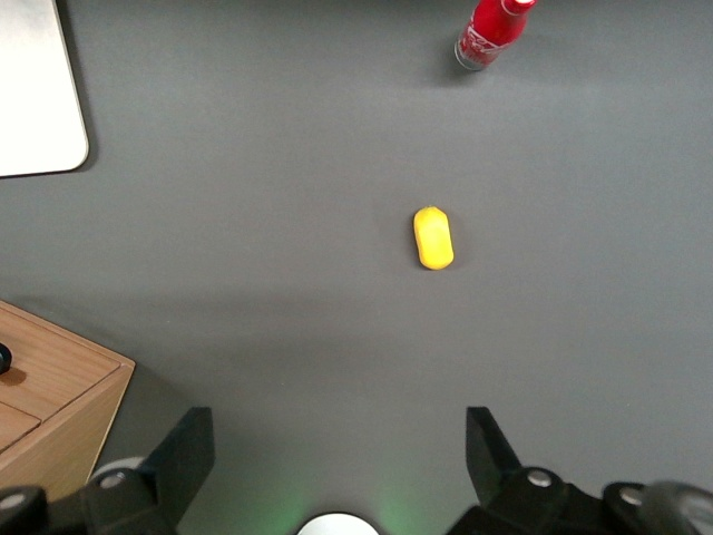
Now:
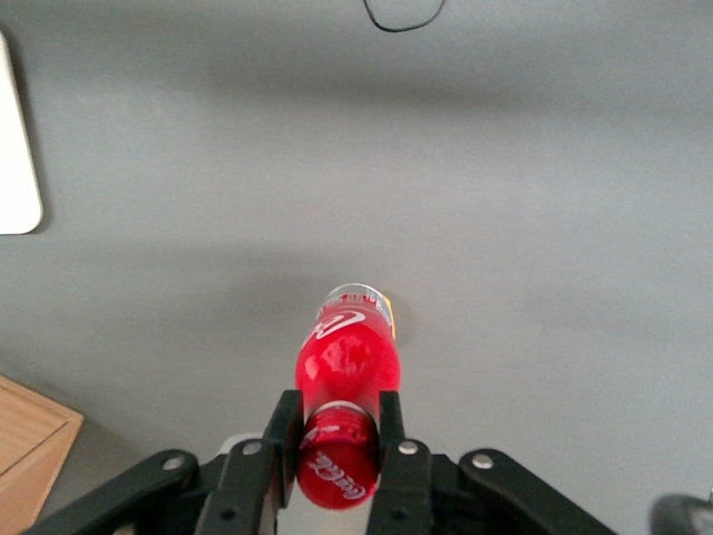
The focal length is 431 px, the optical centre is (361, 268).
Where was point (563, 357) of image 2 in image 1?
[626, 270]
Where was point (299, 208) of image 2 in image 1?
[347, 126]
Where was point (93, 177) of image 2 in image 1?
[138, 108]
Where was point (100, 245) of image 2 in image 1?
[147, 179]
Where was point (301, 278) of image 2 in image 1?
[352, 200]
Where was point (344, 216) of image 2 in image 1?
[394, 132]
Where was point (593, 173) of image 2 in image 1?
[650, 68]
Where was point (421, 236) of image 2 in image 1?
[474, 148]
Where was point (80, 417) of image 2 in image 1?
[132, 362]
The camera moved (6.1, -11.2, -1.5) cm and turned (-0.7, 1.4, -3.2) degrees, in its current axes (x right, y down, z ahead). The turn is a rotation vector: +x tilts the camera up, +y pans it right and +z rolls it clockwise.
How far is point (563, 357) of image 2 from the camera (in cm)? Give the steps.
Same point in image 1: (626, 270)
Lens distortion: small
With the camera's turn undone = (626, 270) rotated by (0.7, -1.4, 3.2) degrees = (611, 279)
Parallax in y = 279 - 357 = -78 px
Pixels from centre = 279 - 268 = 11 px
Depth = (focal length * move down - pixels from centre * move ahead) / parallax = (431 * (-11.2) - 11 * (-1.5)) / (-78) = (-4827.2 - (-16.5)) / (-78) = -4810.7 / (-78) = 61.7 cm
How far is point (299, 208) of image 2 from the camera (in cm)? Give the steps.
Same point in image 1: (347, 126)
Lens distortion: small
With the camera's turn undone = (347, 126) rotated by (0.7, -1.4, 3.2) degrees = (345, 119)
Parallax in y = 119 - 208 = -89 px
Pixels from centre = 119 - 268 = -149 px
Depth = (focal length * move down - pixels from centre * move ahead) / parallax = (431 * (-11.2) - (-149) * (-1.5)) / (-89) = (-4827.2 - 223.5) / (-89) = -5050.7 / (-89) = 56.7 cm
